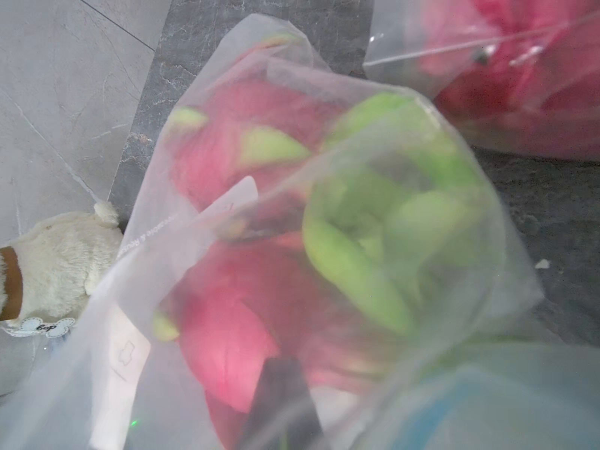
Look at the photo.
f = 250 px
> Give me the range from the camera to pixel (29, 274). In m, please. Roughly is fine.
Somewhere near 0.27 meters.
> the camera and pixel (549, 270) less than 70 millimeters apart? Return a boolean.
false
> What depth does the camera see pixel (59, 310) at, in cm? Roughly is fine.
Pixel (59, 310) sits about 30 centimeters away.
